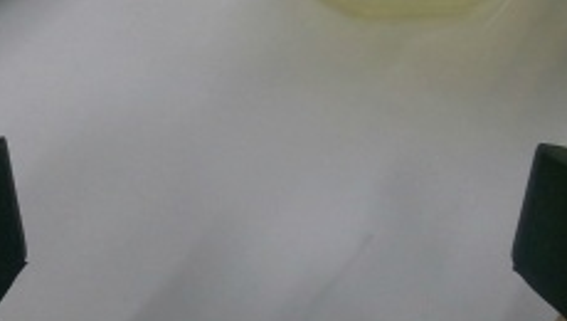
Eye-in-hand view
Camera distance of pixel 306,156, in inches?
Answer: Roughly 6.0 inches.
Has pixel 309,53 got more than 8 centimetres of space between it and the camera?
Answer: Yes.
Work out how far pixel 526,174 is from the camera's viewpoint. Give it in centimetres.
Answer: Roughly 15.0 centimetres.
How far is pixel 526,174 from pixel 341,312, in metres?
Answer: Roughly 0.064 metres.
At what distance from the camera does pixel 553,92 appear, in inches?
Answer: Roughly 6.5 inches.
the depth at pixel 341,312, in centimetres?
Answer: Roughly 12.9 centimetres.
